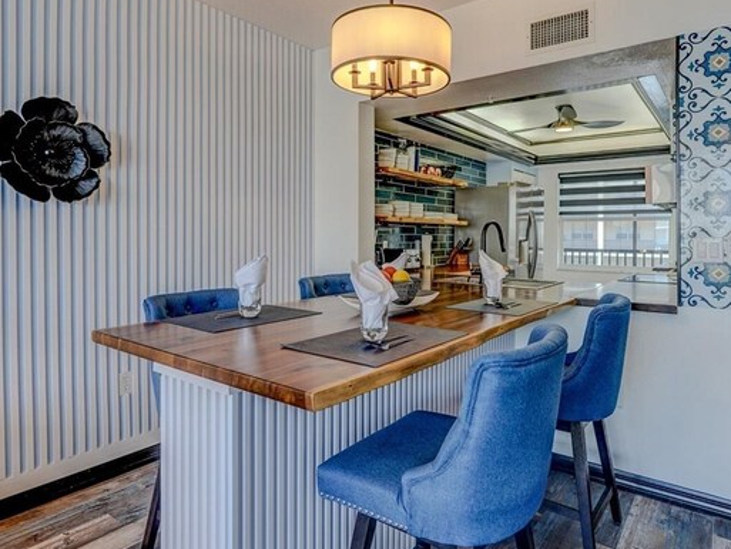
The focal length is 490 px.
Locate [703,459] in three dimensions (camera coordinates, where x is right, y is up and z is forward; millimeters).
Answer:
(1589, -869, 2278)

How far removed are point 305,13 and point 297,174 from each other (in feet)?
3.50

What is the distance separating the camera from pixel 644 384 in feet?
7.98

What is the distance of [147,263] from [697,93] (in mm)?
2901

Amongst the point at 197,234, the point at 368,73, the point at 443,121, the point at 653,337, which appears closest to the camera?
the point at 368,73

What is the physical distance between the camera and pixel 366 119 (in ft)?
11.5

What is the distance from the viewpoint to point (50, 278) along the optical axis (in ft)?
7.99

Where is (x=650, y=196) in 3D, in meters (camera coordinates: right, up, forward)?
(1.85, 0.51, 3.10)

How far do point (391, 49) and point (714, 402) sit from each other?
2.13 m

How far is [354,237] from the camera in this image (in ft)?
11.6

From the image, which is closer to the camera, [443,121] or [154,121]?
[154,121]

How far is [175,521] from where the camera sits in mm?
1471

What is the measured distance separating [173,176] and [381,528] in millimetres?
2181

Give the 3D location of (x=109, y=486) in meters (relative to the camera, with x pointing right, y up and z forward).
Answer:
(-1.29, -1.07, 2.59)

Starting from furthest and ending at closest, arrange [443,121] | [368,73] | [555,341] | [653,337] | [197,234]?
[443,121] → [197,234] → [653,337] → [368,73] → [555,341]

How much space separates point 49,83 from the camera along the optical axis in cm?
239

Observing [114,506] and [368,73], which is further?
[114,506]

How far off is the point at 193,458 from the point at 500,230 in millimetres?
4342

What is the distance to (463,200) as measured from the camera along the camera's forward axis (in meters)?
5.37

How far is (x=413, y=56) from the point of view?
1.64 meters

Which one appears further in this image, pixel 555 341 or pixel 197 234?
pixel 197 234

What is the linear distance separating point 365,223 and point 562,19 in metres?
1.78

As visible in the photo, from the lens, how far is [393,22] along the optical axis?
63.5 inches
